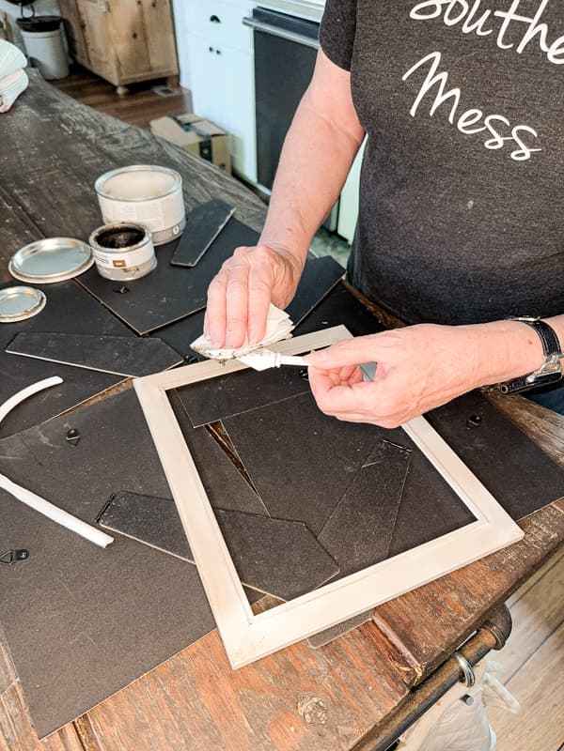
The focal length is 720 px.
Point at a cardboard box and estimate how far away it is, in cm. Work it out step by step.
Position in the image: (195, 137)
Edges: (151, 120), (228, 154)
Apparent span = √((228 - 151)² + (154 - 120)²) = 84 px
Real span ≈ 23.5 cm
Depth = focal length · real span / apparent span = 720 · 23.5 / 84 = 201.4 cm
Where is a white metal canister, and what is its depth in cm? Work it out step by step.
Position in the image: (144, 199)
Edges: (97, 179), (185, 217)
Apparent span = √((185 - 97)² + (217 - 179)²) = 96 px
Real span ≈ 11.4 cm
Depth = focal length · real span / apparent span = 720 · 11.4 / 96 = 85.5 cm
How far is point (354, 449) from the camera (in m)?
0.637
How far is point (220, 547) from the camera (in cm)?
56.4
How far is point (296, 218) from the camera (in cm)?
76.9
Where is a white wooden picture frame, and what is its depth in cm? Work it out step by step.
Position in the image: (328, 596)
Edges: (170, 486), (517, 540)
Apparent span = √((517 - 170)² + (540 - 486)²) = 351 px
Real span ≈ 27.4 cm
Depth = focal length · real span / apparent span = 720 · 27.4 / 351 = 56.2 cm
